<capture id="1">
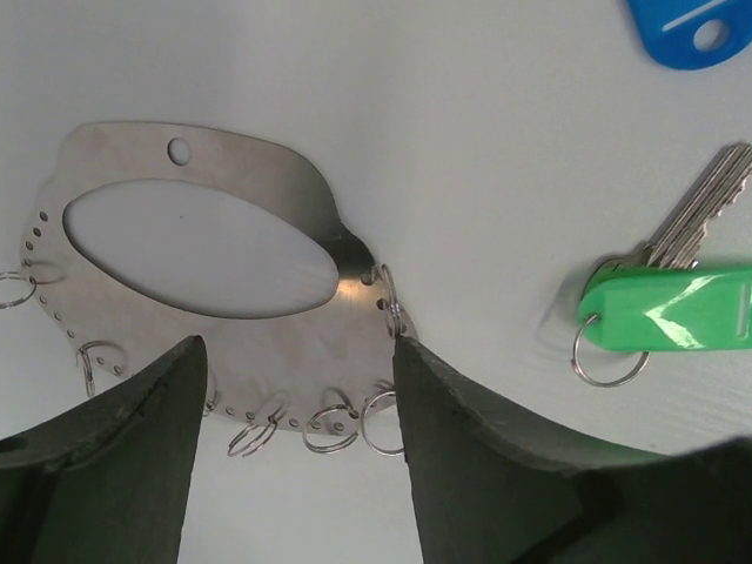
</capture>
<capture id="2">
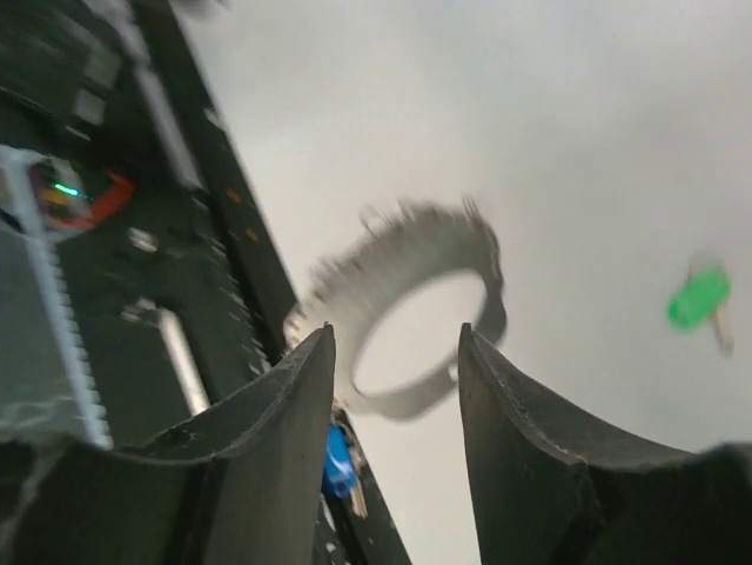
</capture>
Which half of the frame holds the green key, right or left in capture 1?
Right.
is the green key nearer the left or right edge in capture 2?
Right.
